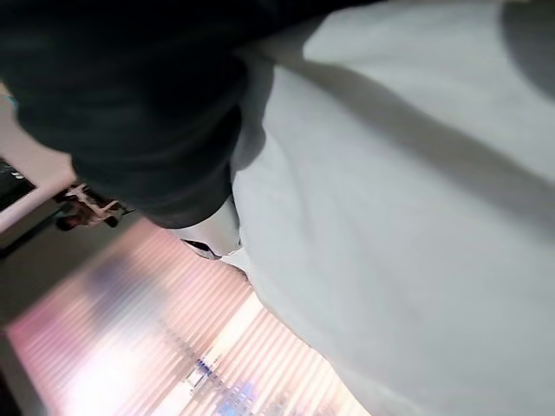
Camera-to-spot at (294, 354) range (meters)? approximately 1.38 m
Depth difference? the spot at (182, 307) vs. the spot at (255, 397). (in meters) approximately 0.21 m
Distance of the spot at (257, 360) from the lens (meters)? approximately 1.37 m
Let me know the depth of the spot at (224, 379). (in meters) approximately 1.34 m
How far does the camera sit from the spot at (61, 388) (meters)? approximately 1.34 m
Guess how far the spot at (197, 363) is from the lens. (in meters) approximately 1.38 m
